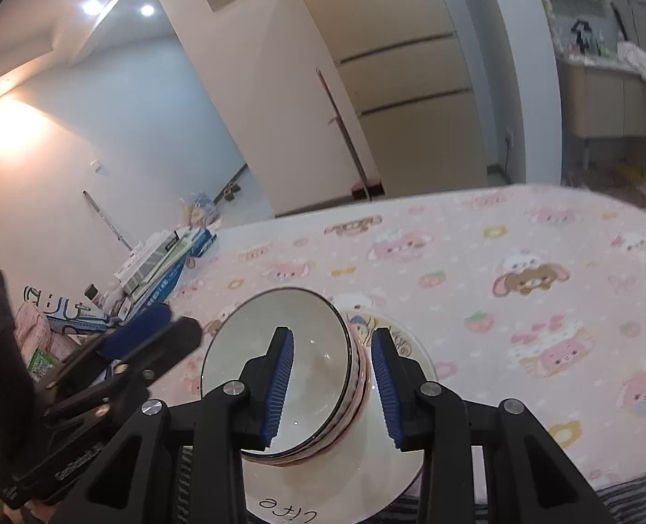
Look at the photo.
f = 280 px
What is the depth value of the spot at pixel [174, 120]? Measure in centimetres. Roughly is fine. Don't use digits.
two hundred fifty-nine centimetres
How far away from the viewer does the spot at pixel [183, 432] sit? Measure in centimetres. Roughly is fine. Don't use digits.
six centimetres
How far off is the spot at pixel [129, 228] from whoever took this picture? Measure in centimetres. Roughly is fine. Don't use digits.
two hundred nine centimetres
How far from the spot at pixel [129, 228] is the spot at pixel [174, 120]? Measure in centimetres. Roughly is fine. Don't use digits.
one hundred thirty-nine centimetres
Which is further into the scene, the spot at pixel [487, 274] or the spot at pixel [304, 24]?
the spot at pixel [304, 24]
